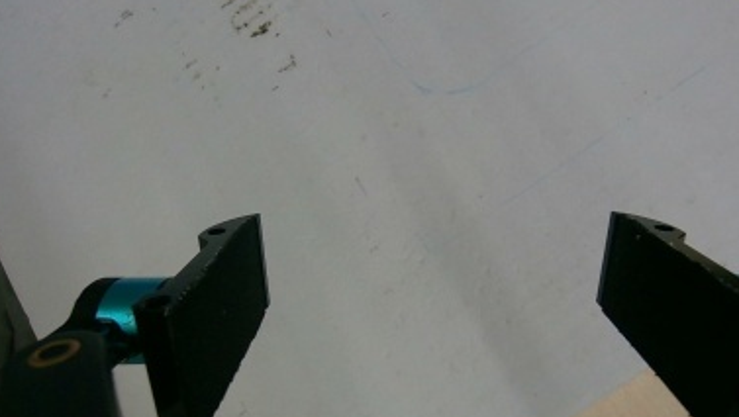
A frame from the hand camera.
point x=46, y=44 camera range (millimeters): 319
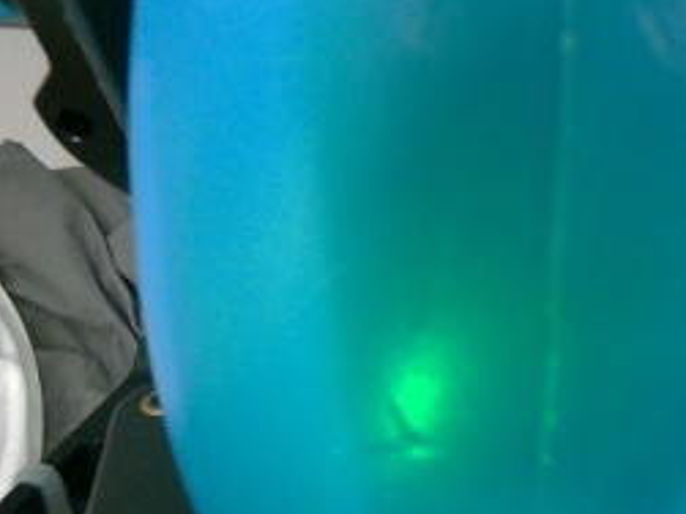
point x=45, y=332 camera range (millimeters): 378
